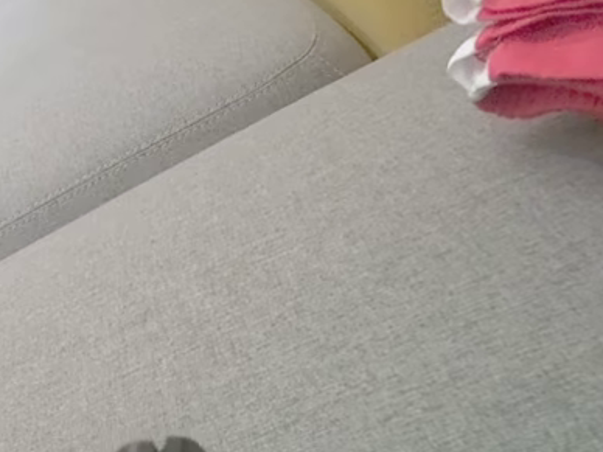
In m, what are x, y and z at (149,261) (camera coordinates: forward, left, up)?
(0.329, 0.064, -0.014)

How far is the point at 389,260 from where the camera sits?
0.861 ft

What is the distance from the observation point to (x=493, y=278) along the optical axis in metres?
0.237

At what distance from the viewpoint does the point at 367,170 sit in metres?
0.322

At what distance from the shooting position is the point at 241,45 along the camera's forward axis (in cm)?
67.3

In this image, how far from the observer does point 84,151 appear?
2.065 feet

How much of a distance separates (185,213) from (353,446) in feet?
0.602

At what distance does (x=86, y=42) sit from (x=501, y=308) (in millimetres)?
711

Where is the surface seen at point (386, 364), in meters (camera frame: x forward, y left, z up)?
(0.223, -0.024, -0.039)

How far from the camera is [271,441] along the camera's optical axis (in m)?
0.212

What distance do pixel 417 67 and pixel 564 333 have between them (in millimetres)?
215

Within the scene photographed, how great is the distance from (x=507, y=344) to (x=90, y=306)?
0.570 ft

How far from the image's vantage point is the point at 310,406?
219 millimetres

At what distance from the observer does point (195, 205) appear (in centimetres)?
36.1

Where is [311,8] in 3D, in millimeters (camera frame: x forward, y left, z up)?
(726, -4, 181)

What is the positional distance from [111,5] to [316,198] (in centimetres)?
72.7

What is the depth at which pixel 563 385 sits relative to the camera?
19.7cm

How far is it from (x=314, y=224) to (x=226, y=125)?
0.342 metres
